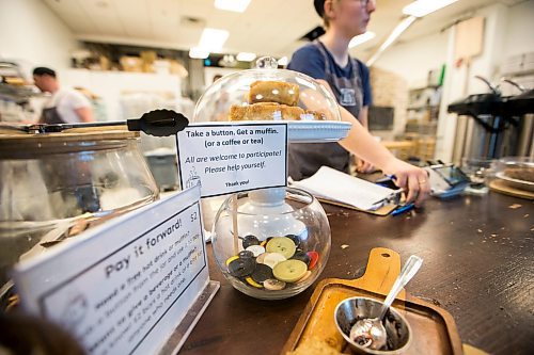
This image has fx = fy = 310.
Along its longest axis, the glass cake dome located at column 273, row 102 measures 8.3 inches.
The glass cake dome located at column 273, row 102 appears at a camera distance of 16.2 inches.
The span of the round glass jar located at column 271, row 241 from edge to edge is 5.7 inches.
